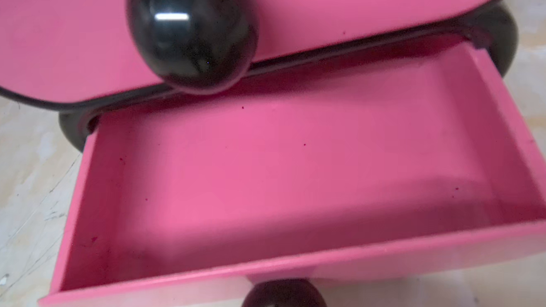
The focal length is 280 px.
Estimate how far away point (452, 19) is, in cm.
9.5
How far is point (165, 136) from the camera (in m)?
0.151
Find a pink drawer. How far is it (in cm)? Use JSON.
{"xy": [365, 165], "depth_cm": 12.9}
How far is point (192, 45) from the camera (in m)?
0.067
